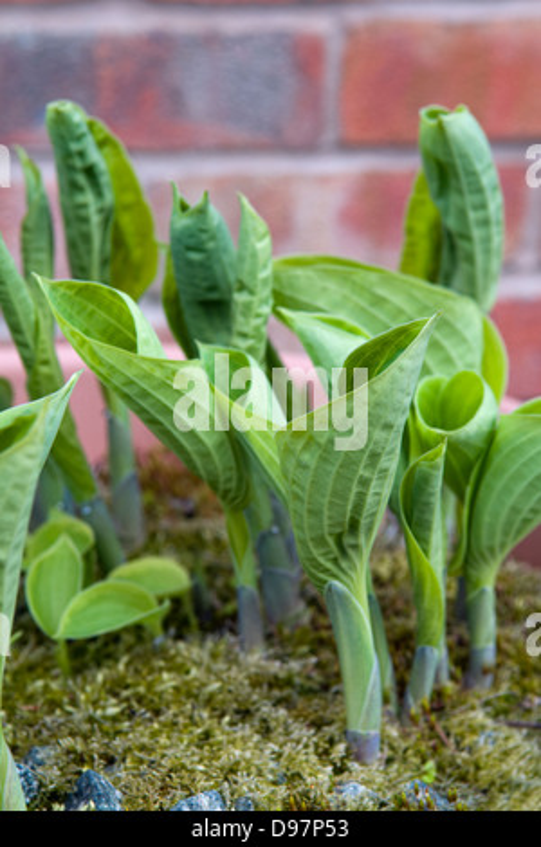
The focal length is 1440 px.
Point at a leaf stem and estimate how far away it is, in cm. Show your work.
Position in the image: (480, 637)
Edges: (480, 687), (482, 586)
Size in the image = √((482 − 480)² + (687 − 586)²) = 101 px
Actual size ≈ 4.2 cm
Distance = focal length × actual size / size in the image = 1440 × 4.2 / 101 = 59.9 cm
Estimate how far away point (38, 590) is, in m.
0.593
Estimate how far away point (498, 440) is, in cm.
53.5
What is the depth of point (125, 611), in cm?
58.6
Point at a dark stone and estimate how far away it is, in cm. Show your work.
Position in the image: (94, 793)
Edges: (69, 795), (119, 795)
Size in the image = 119 − 69 = 50 px
Actual size ≈ 1.8 cm
Distance = focal length × actual size / size in the image = 1440 × 1.8 / 50 = 51.8 cm
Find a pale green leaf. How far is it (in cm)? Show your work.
Position in the image: (386, 307)
Edges: (275, 265), (504, 379)
Size in the image = √((504 − 275)² + (379 − 265)²) = 256 px
Actual size ≈ 10.2 cm
Distance = focal length × actual size / size in the image = 1440 × 10.2 / 256 = 57.4 cm
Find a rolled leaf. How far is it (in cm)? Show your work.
Position in the image: (426, 564)
Edges: (426, 453), (426, 698)
Size in the image = 698 − 453 = 245 px
Actual size ≈ 9.2 cm
Distance = focal length × actual size / size in the image = 1440 × 9.2 / 245 = 54.1 cm
